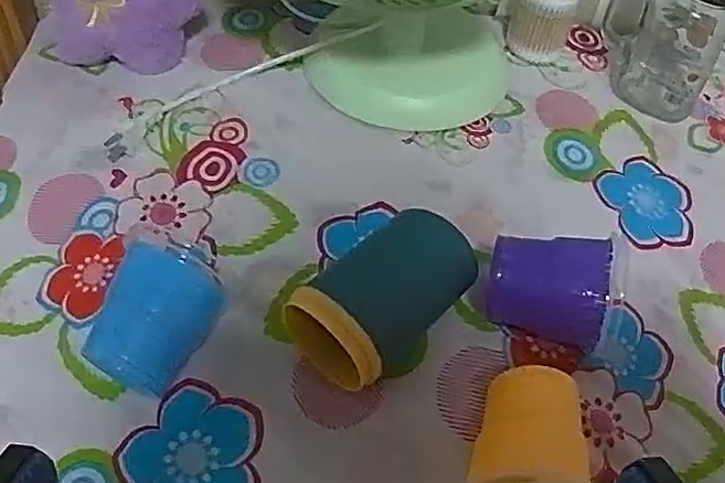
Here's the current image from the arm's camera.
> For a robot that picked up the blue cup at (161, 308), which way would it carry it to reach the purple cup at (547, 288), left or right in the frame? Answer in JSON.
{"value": "right"}
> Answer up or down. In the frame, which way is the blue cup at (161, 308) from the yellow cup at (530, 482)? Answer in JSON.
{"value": "up"}
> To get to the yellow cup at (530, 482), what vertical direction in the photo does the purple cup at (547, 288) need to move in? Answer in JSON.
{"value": "down"}
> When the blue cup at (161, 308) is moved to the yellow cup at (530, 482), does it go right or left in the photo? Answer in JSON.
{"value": "right"}
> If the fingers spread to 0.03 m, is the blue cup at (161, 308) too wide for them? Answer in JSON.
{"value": true}
